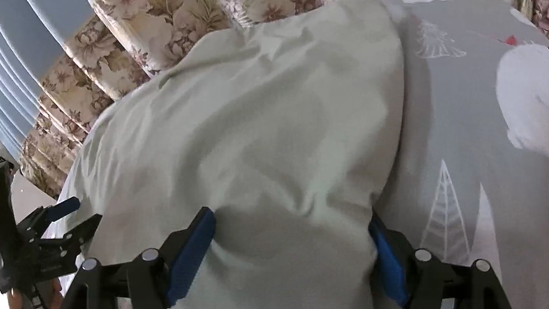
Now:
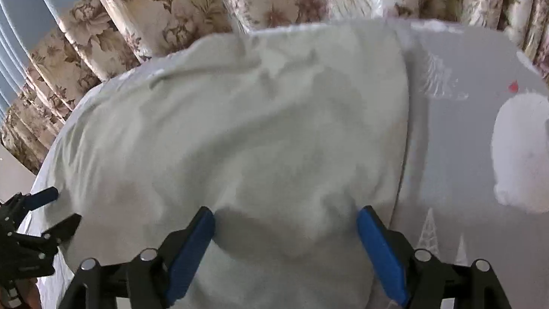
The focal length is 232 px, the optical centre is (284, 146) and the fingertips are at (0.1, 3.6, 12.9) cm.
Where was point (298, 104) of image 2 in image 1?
[295, 80]
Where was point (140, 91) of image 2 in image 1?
[150, 92]
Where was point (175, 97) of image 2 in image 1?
[182, 90]
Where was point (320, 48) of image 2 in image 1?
[312, 26]
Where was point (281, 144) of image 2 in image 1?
[281, 120]
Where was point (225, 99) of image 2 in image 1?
[228, 83]
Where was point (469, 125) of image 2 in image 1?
[470, 78]
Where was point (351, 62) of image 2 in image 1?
[342, 33]
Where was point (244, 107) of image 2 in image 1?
[246, 87]
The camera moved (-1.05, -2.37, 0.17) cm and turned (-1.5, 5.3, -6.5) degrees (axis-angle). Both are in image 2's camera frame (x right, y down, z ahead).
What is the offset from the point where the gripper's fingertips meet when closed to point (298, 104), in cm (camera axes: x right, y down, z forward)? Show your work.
Match in image 1: (295, 80)
Lens distortion: too large to triangulate
Depth ≈ 14.9 cm
Right of the camera = (x - centre x) * depth / focal length = (298 - 284) * 14.9 / 232 = 0.9 cm
Down from the camera = (y - centre y) * depth / focal length = (104 - 146) * 14.9 / 232 = -2.7 cm
Offset = (right, down, depth) - fingertips = (0.9, -2.7, 14.9) - (0.1, 3.6, 12.9) = (0.8, -6.3, 2.0) cm
Between the fingers? no
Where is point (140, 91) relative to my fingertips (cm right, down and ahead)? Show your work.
Match in image 1: (150, 92)
Lens distortion: too large to triangulate
Depth ≈ 18.7 cm
Right of the camera ≈ -13.9 cm
Down from the camera ≈ -5.3 cm
Offset = (right, down, depth) - fingertips = (-13.9, -5.3, 18.7) - (0.1, 3.6, 12.9) = (-14.0, -8.9, 5.8) cm
Between the fingers? no
